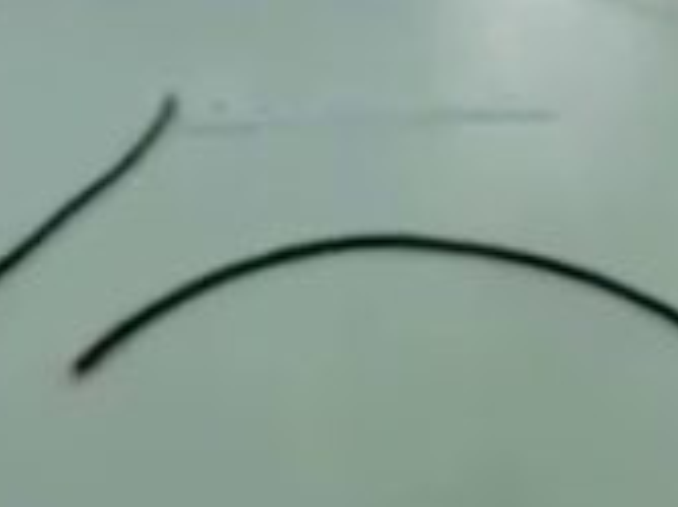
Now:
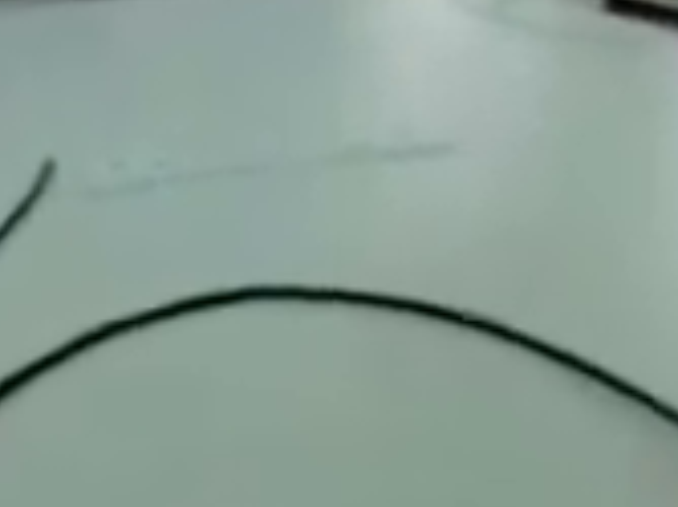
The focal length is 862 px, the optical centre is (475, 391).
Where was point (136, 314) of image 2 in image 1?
[226, 259]
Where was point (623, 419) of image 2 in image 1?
out of view
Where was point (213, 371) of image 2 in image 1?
[301, 321]
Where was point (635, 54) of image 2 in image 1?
out of view
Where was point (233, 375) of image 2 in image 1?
[321, 326]
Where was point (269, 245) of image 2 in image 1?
[363, 201]
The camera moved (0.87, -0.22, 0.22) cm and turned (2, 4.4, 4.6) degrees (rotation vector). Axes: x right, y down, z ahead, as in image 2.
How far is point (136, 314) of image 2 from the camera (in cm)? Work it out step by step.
In image 1: (226, 259)
Lens distortion: too large to triangulate
Depth by eye: about 42.5 cm
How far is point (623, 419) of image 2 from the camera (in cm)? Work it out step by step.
In image 1: out of view, so can't triangulate
Depth by eye: about 42.4 cm
